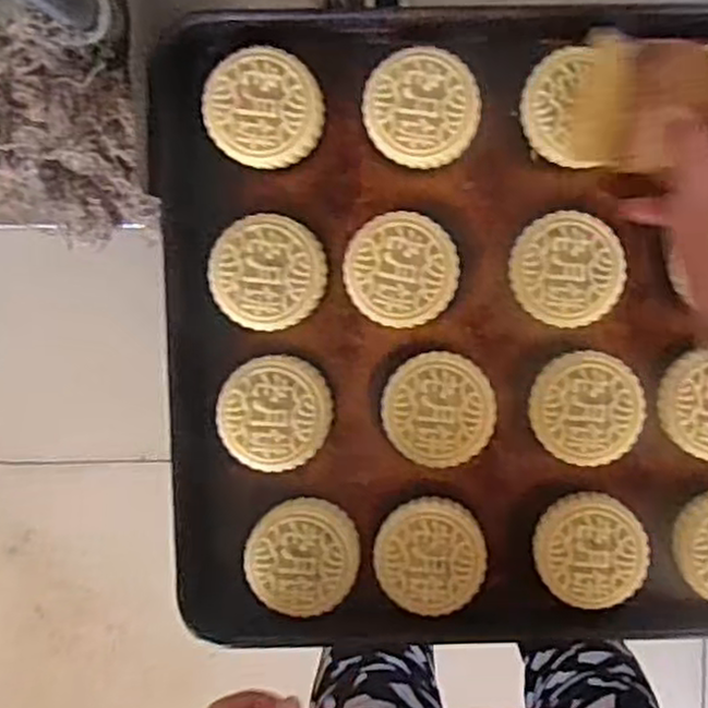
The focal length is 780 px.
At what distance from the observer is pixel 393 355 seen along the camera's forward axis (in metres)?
0.510

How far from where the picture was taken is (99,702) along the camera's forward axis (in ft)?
4.502

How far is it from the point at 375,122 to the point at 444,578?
29.1cm

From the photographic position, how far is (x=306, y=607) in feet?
1.696

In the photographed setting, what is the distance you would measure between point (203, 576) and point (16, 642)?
96.4 cm

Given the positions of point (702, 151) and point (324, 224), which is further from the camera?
point (324, 224)

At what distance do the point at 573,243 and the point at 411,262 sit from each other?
10.2cm

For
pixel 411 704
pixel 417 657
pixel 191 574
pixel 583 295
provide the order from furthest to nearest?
pixel 417 657 > pixel 411 704 > pixel 191 574 > pixel 583 295

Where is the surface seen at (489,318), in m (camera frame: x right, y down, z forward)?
(0.093, -0.024, 0.514)

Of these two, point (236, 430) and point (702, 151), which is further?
point (236, 430)

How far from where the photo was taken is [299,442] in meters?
0.509

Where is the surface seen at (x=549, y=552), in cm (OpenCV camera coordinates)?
(12.9, 12.7, 49.8)

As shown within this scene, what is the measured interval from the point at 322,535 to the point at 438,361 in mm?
133

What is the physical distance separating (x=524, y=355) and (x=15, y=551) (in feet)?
3.436

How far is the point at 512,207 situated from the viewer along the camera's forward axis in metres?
0.500

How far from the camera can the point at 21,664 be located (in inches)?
53.10

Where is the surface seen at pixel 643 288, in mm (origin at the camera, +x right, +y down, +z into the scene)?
(191, -43, 489)

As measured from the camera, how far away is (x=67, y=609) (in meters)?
1.337

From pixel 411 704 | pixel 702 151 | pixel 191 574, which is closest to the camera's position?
pixel 702 151

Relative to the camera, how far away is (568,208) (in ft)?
1.606

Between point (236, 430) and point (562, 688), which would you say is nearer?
point (236, 430)

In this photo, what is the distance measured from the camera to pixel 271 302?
0.503 meters

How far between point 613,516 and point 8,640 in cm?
115.5
